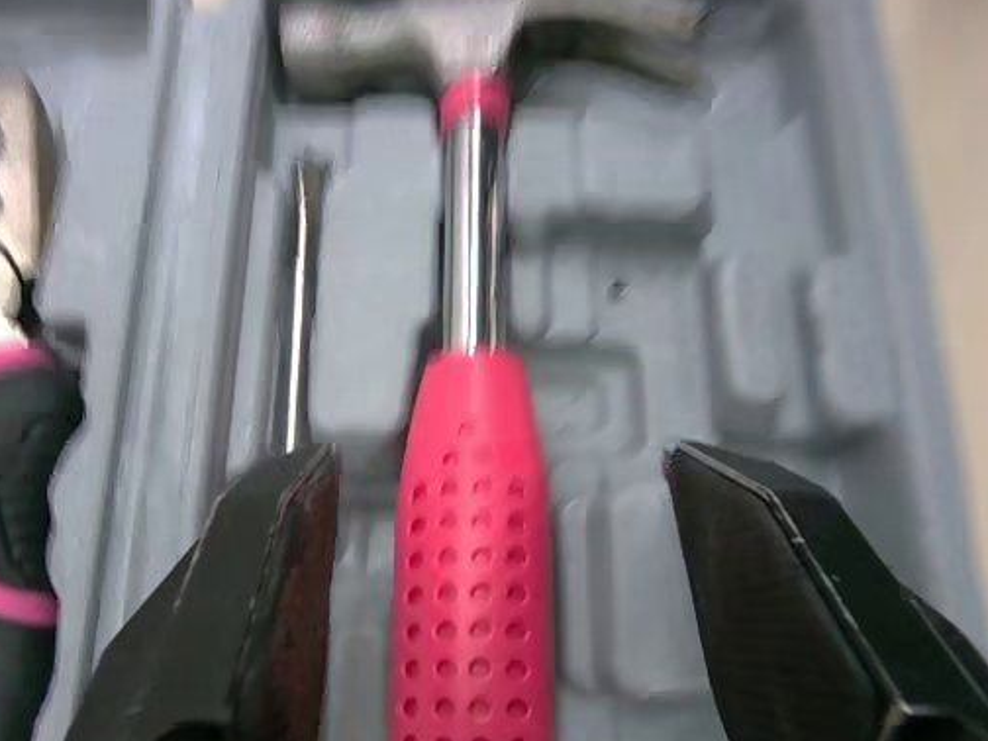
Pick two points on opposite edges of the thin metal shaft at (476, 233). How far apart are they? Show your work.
Actual size: about 1.0 cm
Opposite edges: (444, 233), (504, 233)
Size in the image = 504 - 444 = 60 px
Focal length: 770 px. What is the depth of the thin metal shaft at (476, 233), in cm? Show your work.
Depth = focal length * actual size / size in the image = 770 * 1.0 / 60 = 12.8 cm
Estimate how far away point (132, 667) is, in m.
0.060
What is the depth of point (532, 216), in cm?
13.1
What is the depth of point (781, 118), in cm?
15.0
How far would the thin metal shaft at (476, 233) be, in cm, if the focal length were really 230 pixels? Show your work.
Depth = focal length * actual size / size in the image = 230 * 1.0 / 60 = 3.8 cm
